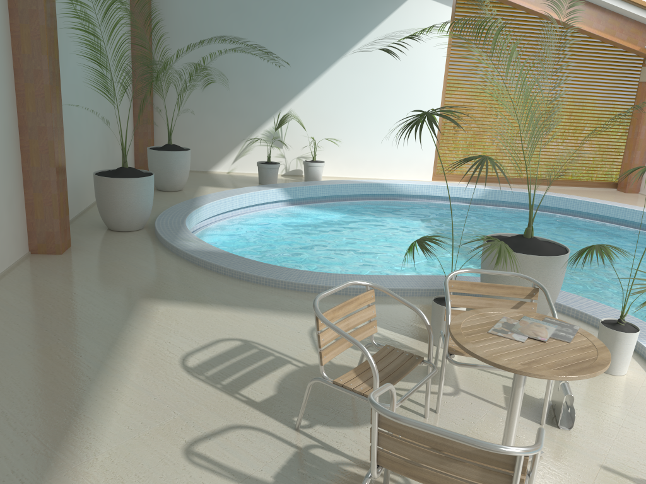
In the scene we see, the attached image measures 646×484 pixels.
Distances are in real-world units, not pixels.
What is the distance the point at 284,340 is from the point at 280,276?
1139 millimetres

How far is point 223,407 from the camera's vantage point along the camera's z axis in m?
3.14

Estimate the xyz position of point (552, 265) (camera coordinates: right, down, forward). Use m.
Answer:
(1.73, 0.18, 4.21)

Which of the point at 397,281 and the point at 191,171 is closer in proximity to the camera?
the point at 397,281

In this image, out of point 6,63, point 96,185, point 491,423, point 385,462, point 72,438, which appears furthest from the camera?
point 96,185

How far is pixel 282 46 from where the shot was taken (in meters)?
10.2

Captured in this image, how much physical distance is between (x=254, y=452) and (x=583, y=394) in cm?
212

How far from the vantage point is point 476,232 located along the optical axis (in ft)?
28.0

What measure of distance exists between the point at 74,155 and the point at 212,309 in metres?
3.50

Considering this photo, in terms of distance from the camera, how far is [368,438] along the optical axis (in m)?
2.95

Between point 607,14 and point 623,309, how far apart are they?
8.72 meters

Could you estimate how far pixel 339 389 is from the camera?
108 inches

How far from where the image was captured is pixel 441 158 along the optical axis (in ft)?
62.4

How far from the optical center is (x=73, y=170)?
673 cm

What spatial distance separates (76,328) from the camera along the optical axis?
3.97 meters

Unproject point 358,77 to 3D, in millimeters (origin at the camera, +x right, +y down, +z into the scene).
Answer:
(669, -3097, 10502)

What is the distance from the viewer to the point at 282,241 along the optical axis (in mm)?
7356

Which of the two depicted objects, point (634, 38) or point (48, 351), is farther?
point (634, 38)

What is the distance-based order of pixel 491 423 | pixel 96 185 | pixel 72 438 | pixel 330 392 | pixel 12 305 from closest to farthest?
1. pixel 72 438
2. pixel 491 423
3. pixel 330 392
4. pixel 12 305
5. pixel 96 185

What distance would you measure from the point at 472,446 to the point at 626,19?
36.7 feet

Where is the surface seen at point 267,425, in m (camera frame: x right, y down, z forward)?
(-0.30, 0.99, 3.00)

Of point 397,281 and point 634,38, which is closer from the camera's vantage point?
point 397,281

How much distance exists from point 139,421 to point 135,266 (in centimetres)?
258
